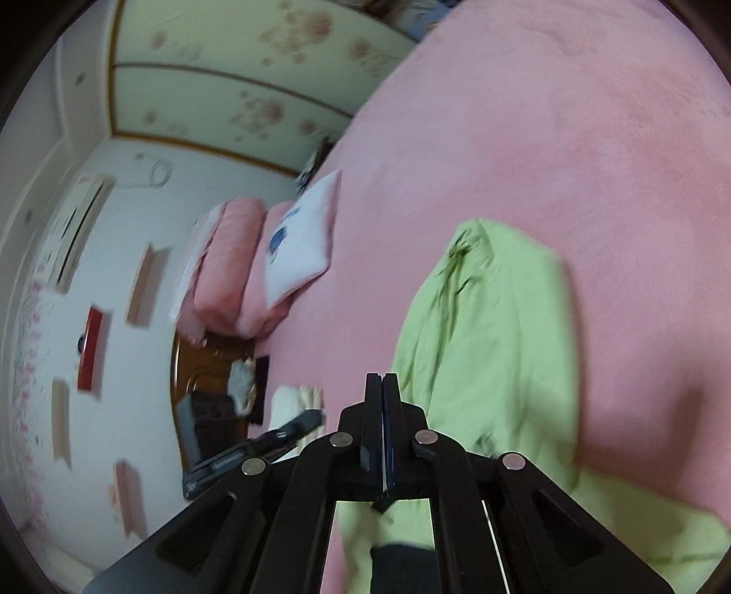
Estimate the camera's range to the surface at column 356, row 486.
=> Estimated at 6.6 cm.
